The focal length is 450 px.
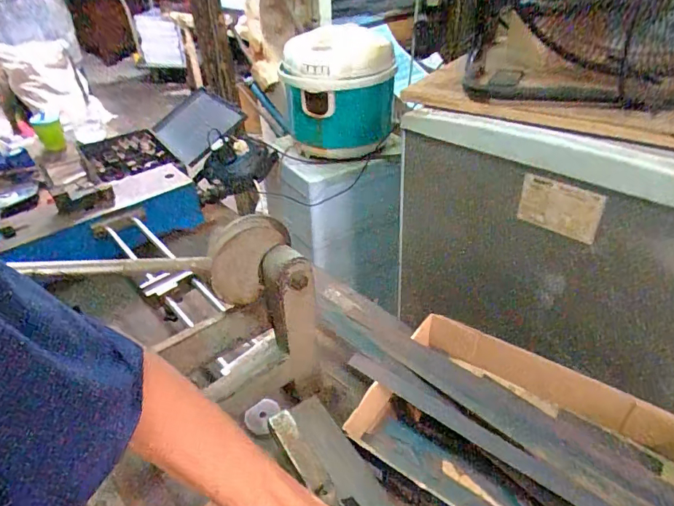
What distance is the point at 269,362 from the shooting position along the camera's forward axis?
580 mm

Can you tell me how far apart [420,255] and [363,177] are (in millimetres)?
220

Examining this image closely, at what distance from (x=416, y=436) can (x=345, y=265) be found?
686 millimetres

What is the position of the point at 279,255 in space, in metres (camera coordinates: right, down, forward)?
(-0.068, 0.003, 0.525)

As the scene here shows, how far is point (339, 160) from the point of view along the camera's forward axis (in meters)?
1.083

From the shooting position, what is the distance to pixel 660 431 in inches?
21.32

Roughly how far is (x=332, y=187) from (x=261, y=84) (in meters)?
1.655

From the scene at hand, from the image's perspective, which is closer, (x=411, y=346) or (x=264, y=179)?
(x=411, y=346)

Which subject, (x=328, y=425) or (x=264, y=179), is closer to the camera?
(x=328, y=425)

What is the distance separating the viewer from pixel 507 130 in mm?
613

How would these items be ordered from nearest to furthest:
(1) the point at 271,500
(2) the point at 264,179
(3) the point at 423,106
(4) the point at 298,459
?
(1) the point at 271,500 < (4) the point at 298,459 < (3) the point at 423,106 < (2) the point at 264,179

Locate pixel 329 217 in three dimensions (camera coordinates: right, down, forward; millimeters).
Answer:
(-18, -87, 1097)

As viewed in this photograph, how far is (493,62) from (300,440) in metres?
0.691

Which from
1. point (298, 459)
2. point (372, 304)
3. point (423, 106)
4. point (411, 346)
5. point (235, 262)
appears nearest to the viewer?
point (298, 459)

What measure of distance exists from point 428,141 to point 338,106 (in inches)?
14.01

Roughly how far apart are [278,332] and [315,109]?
26.63 inches

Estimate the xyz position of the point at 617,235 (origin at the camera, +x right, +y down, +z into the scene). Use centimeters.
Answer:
(35.8, -2.3, 56.8)

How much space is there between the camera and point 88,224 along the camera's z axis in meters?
0.843

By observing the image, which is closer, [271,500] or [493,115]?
[271,500]

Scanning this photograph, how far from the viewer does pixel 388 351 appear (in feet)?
2.066

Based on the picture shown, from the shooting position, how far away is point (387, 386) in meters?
0.586

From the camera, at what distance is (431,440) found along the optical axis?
22.20 inches

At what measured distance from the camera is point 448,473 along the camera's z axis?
55.1cm
